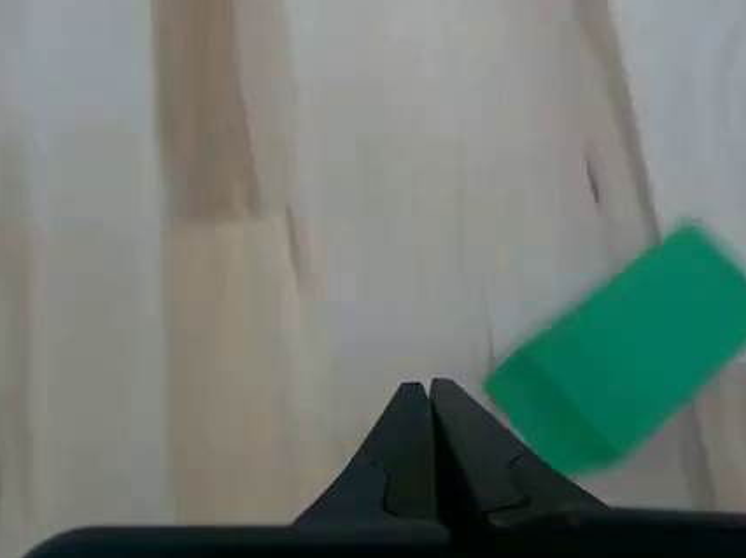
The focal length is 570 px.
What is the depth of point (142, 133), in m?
0.170
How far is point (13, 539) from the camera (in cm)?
15.1
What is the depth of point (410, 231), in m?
0.148
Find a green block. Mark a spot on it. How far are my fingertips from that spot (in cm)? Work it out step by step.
Where the fingertips would meet: pixel (416, 406), depth: about 10.9 cm
Green block: pixel (627, 350), depth: about 12.5 cm
Forward = object depth - fingertip depth = 12.5 - 10.9 = 1.6 cm
Right of the fingertips: about 4.8 cm
Down from the fingertips: about -1.0 cm
Distance = sqrt(forward^2 + right^2 + down^2) = sqrt(1.6^2 + 4.8^2 + (-1.0)^2) = 5.2 cm
